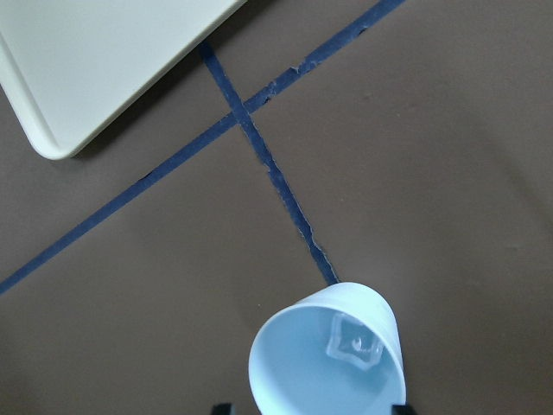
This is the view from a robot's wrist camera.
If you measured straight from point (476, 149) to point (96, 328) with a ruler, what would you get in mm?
331
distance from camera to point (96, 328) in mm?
350
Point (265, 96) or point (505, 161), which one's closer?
point (505, 161)
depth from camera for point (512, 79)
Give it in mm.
227
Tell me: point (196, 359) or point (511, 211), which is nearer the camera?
point (511, 211)
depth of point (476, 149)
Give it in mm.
236
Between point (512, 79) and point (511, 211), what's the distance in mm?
76
